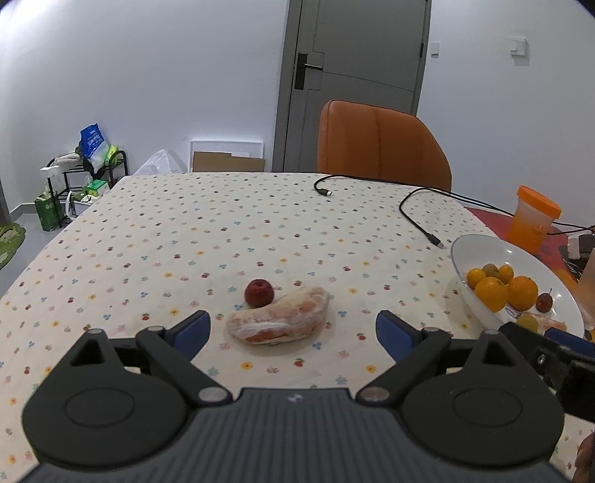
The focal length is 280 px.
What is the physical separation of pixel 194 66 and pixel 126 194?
1344 mm

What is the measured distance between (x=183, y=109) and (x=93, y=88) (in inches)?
27.45

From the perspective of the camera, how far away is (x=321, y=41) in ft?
4.13

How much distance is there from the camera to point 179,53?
1212mm

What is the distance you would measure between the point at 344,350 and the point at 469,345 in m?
0.12

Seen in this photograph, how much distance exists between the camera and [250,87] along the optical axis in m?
1.39

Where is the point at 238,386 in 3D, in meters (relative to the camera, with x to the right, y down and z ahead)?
(-0.037, 0.091, 0.164)

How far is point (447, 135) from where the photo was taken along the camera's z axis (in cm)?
123.0

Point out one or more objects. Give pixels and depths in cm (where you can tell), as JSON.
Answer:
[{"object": "door", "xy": [357, 55], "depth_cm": 131.0}, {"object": "tablecloth", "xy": [186, 238], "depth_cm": 30.4}, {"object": "cables", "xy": [416, 223]}, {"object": "dark red jujube", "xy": [259, 293], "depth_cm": 22.2}, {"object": "peeled pomelo segment", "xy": [279, 323], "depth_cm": 19.4}]

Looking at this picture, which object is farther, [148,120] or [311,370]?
[148,120]

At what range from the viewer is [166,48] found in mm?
1178

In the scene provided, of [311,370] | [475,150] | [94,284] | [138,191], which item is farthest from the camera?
[475,150]

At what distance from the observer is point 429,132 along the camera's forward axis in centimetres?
70.9

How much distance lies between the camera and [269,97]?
1.44 meters

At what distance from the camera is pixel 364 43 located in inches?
49.95

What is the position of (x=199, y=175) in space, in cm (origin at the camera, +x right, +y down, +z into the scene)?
(-17.8, -13.5, 48.1)

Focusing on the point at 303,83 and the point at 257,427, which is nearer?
the point at 257,427

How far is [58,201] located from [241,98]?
1511 millimetres
